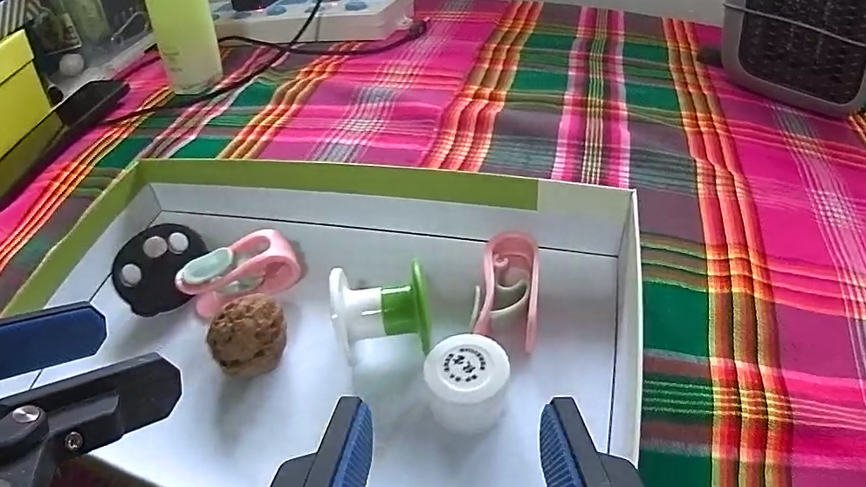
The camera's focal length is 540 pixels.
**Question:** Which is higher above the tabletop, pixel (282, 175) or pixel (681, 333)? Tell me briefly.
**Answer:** Of pixel (282, 175) and pixel (681, 333), pixel (282, 175) is higher.

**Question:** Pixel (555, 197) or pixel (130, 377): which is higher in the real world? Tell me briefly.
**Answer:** The one that's higher is pixel (130, 377).

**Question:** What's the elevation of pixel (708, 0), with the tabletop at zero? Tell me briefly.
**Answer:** Measured up from the tabletop, pixel (708, 0) is at 0.0 inches.

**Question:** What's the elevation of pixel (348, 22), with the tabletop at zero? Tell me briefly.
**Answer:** Measured up from the tabletop, pixel (348, 22) is at 0.7 inches.

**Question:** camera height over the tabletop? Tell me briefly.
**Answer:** The camera is 6.1 inches above the tabletop.

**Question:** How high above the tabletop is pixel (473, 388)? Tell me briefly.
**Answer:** Measured up from the tabletop, pixel (473, 388) is at 0.8 inches.

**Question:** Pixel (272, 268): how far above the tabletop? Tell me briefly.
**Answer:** Relative to the tabletop, the height of pixel (272, 268) is 0.6 inches.

